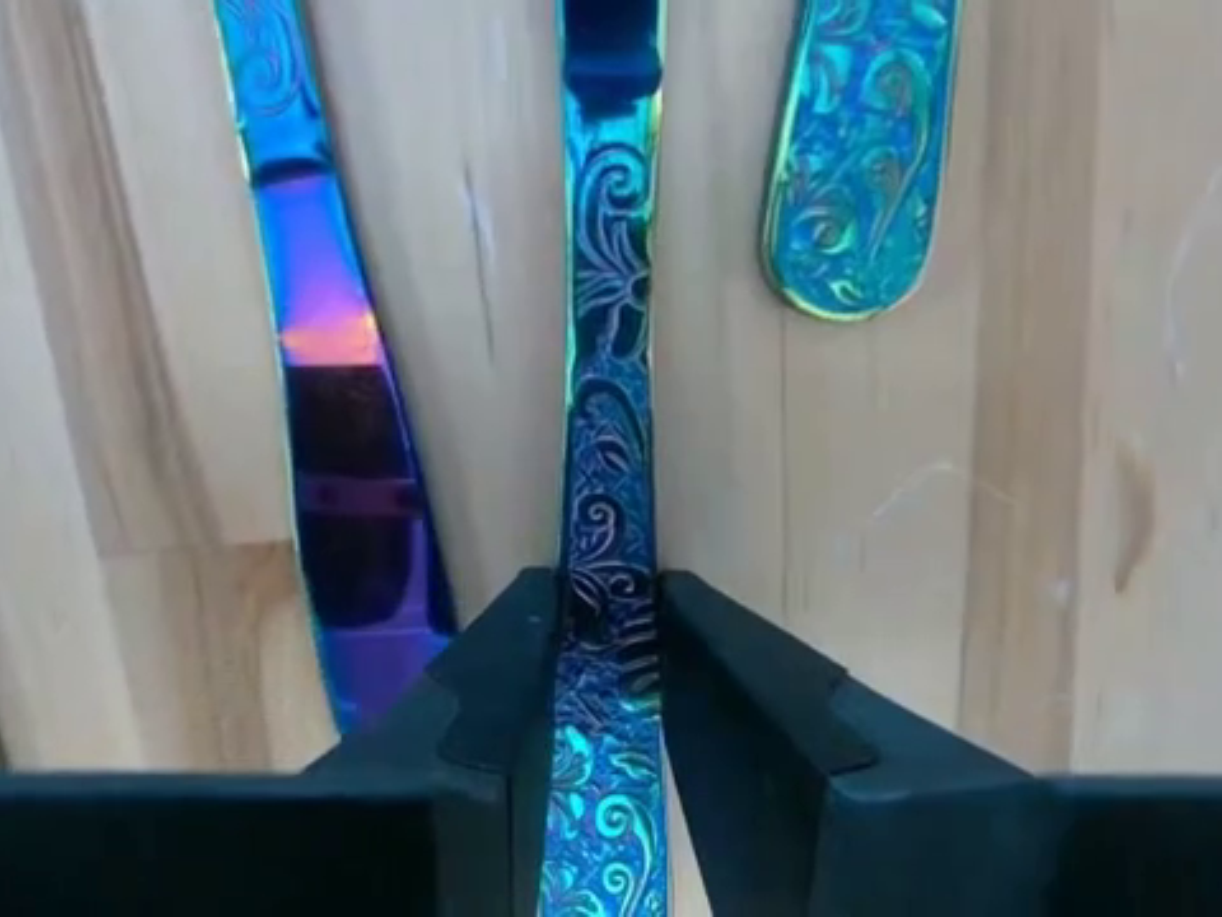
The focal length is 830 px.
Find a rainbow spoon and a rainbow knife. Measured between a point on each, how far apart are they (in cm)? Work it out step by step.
Rainbow spoon: at (856, 164), depth ≈ 9.3 cm
Rainbow knife: at (365, 533), depth ≈ 10.5 cm
Gap across the image ≈ 7.2 cm
Depth gap = 10.5 − 9.3 = 1.2 cm
Total distance = √(gap across the image² + depth gap²) = √(7.2² + 1.2²) = 7.3 cm
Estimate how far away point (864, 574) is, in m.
0.102
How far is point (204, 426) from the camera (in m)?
0.104
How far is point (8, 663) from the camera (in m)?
0.113
